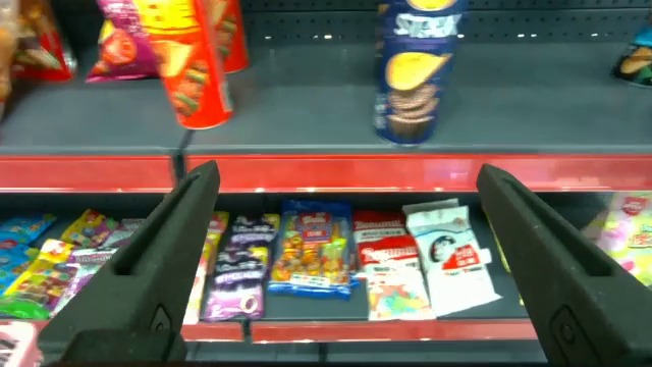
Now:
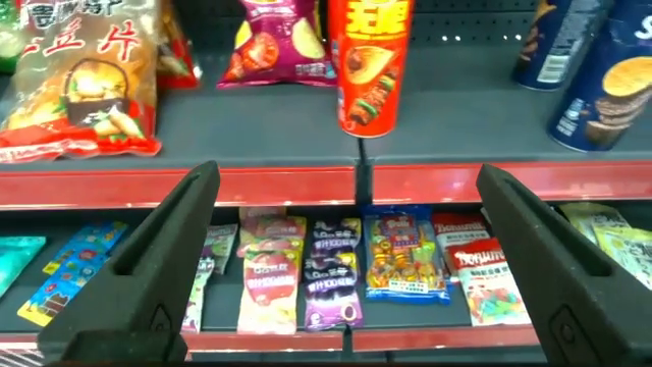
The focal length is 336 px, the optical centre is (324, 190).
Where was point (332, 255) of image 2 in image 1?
[245, 248]
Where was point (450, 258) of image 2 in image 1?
[360, 254]
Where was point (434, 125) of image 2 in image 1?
[267, 119]
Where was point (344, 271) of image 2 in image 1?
[254, 264]
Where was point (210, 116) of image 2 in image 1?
[64, 108]
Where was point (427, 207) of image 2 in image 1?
[345, 204]
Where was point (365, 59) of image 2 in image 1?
[166, 53]
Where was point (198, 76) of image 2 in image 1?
[72, 70]
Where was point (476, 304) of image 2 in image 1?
[376, 299]
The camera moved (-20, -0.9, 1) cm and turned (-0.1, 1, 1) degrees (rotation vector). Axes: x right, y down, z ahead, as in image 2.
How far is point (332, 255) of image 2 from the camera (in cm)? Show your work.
In image 1: (245, 248)
Lens distortion: small
Corrected for the turn = (245, 248) rotated by (0.1, -1, -1) degrees = (240, 249)
Disparity in x = 240 - 332 = -92 px
Pixels from centre = 240 - 324 = -84 px
Depth = (focal length * move right - pixels from centre * move ahead) / disparity = (336 * (-20) - (-84) * 1) / (-92) = (-6720 - (-84)) / (-92) = -6636 / (-92) = 72.1 cm
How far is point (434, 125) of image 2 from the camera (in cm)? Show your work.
In image 1: (267, 119)
Lens distortion: small
Corrected for the turn = (267, 119) rotated by (0.1, -1, -1) degrees = (260, 119)
Disparity in x = 260 - 434 = -174 px
Pixels from centre = 260 - 324 = -64 px
Depth = (focal length * move right - pixels from centre * move ahead) / disparity = (336 * (-20) - (-64) * 1) / (-174) = (-6720 - (-64)) / (-174) = -6656 / (-174) = 38.3 cm
